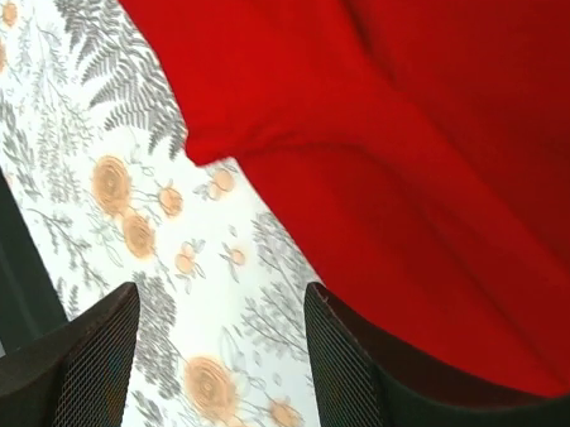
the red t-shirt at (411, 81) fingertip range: 116 millimetres
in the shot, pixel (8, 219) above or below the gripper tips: above
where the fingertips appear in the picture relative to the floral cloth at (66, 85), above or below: below
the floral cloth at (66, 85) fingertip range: 261 millimetres
